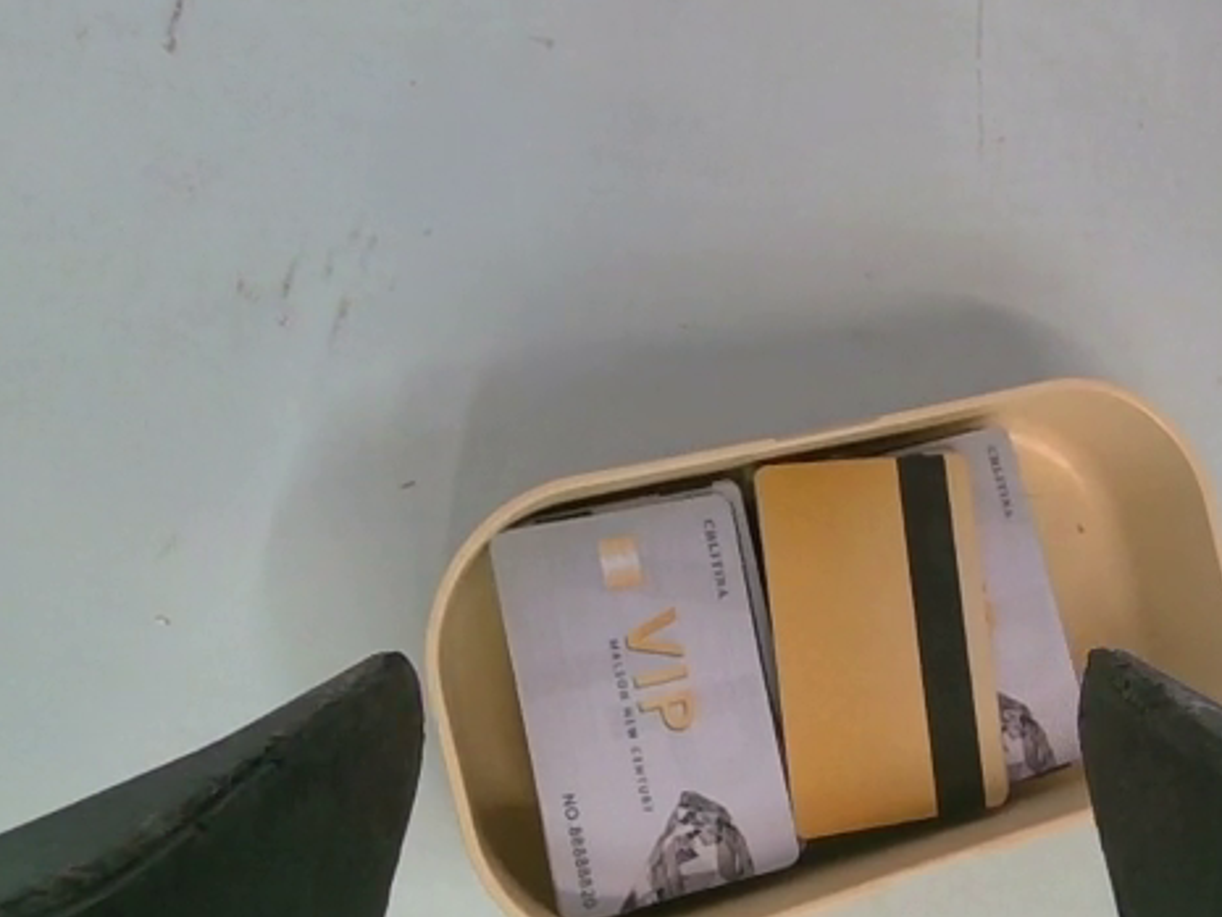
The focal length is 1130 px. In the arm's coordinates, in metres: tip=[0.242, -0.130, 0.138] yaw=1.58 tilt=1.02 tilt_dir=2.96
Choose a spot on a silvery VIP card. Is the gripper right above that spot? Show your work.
Silvery VIP card: pixel (626, 603)
Where the gripper would land: (614, 681)
Offset right in the picture ≈ 0.002 m
Offset up in the picture ≈ 0.017 m
Picture right, in the arm's axes = (cos(yaw), sin(yaw)) = (cos(1.58), sin(1.58)) = (-0.009, 1.000)
Picture up, in the arm's axes = (-sin(yaw), cos(yaw)) = (-1.000, -0.009)
Move = offset right × picture right + offset up × picture up = 0.002 × (-0.009, 1.000) + 0.017 × (-1.000, -0.009) = (-0.017, 0.002) m
Goal = tip + move = (0.242, -0.130) + (-0.017, 0.002) = (0.225, -0.128) m
Length of the move = √((-0.017)² + 0.002²) = 0.017 m
Lined up (within 0.02 m)? 0.017 < 0.02, so yes
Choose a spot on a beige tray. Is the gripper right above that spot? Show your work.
Beige tray: pixel (1120, 497)
Where the gripper would land: (614, 681)
Offset right in the picture ≈ 0.138 m
Offset up in the picture ≈ 0.048 m
Picture right, in the arm's axes = (cos(yaw), sin(yaw)) = (cos(1.58), sin(1.58)) = (-0.009, 1.000)
Picture up, in the arm's axes = (-sin(yaw), cos(yaw)) = (-1.000, -0.009)
Move = offset right × picture right + offset up × picture up = 0.138 × (-0.009, 1.000) + 0.048 × (-1.000, -0.009) = (-0.049, 0.138) m
Goal = tip + move = (0.242, -0.130) + (-0.049, 0.138) = (0.193, 0.008) m
Length of the move = √((-0.049)² + 0.138²) = 0.146 m
Lined up (within 0.02 m)? 0.146 ≥ 0.02, so no
